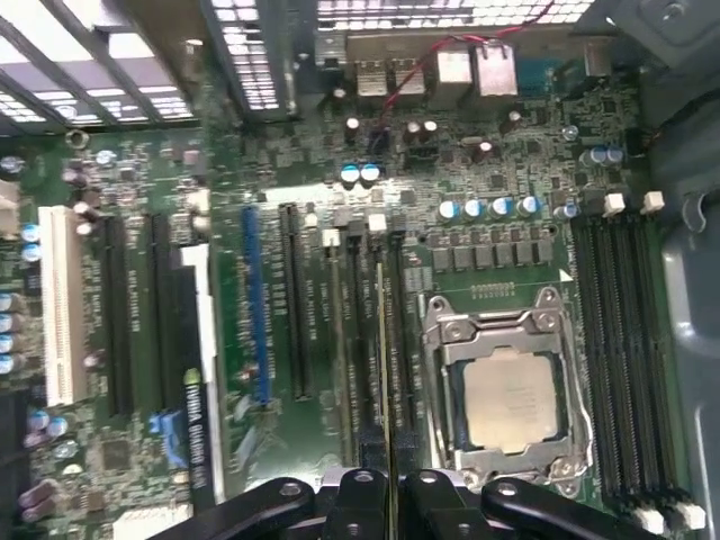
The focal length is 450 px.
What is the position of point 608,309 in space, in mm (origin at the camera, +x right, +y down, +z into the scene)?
(123, 16, 218)

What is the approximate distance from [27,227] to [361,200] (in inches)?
5.93

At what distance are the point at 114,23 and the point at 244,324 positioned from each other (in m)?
0.109

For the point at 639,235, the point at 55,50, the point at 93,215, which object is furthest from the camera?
the point at 639,235

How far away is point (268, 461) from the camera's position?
0.671 ft

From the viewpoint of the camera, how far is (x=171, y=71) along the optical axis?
16.2cm

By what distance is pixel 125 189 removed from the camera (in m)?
0.208

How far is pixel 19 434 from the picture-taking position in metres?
0.187

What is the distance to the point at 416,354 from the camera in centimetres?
21.2

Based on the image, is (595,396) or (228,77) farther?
(595,396)

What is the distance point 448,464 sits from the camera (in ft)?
0.682

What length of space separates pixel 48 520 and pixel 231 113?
19.5cm

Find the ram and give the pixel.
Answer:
(383,361)

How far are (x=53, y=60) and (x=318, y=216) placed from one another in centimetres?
11.6

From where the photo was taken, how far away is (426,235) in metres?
0.217

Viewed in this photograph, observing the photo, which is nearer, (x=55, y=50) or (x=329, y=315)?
(x=55, y=50)

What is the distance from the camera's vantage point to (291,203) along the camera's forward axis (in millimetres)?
211

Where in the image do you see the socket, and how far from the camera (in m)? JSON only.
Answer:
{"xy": [455, 331], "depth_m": 0.211}

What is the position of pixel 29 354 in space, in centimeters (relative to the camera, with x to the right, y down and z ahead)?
(-14.7, 3.5, 19.7)
